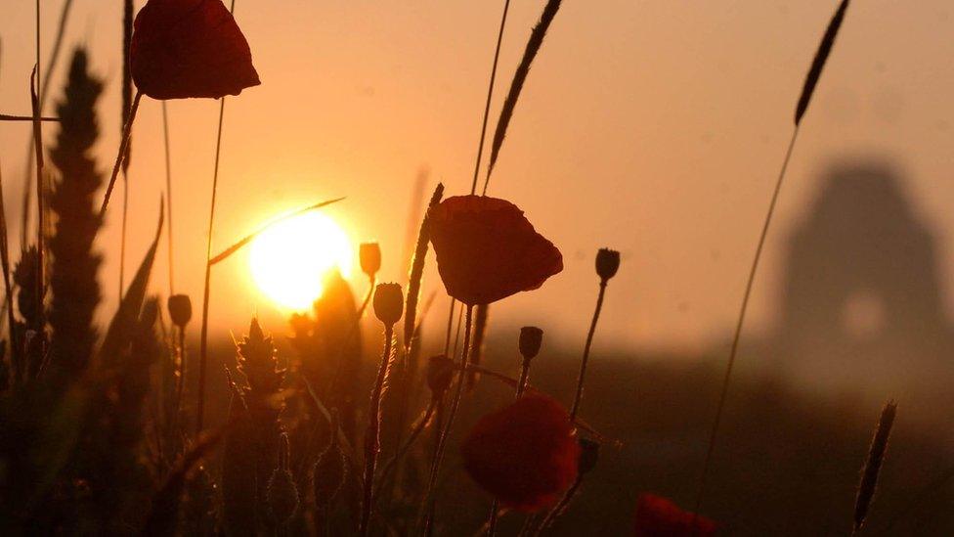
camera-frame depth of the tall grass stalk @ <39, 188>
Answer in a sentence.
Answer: The tall grass stalk @ <39, 188> has a depth from the camera of 0.631 m.
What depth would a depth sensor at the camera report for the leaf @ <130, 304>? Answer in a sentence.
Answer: The distance between the lens and the leaf @ <130, 304> is 0.601 m.
